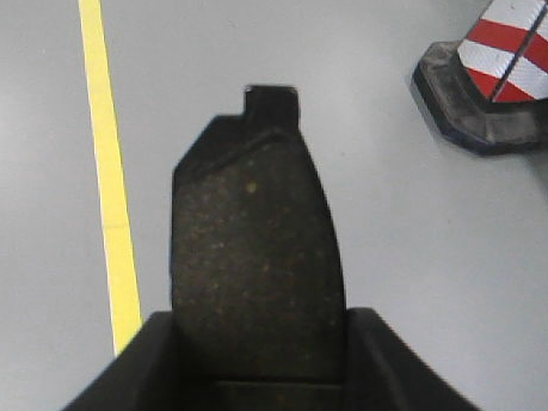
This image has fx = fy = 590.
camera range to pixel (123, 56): 1.51m
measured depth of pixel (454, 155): 1.46m
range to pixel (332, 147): 1.43m
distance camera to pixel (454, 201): 1.38m
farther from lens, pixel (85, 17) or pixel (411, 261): pixel (85, 17)
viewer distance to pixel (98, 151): 1.32m
